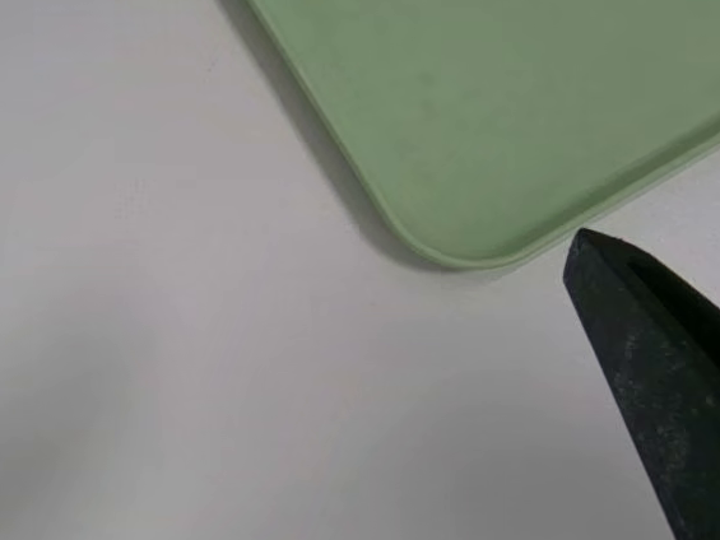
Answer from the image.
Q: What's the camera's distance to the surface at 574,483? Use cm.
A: 29.2
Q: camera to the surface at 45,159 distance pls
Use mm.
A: 280
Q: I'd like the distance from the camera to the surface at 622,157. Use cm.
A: 30.9
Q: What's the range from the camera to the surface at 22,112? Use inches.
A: 11.1
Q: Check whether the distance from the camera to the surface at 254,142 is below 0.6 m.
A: Yes.
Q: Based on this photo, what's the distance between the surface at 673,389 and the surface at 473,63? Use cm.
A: 21.8
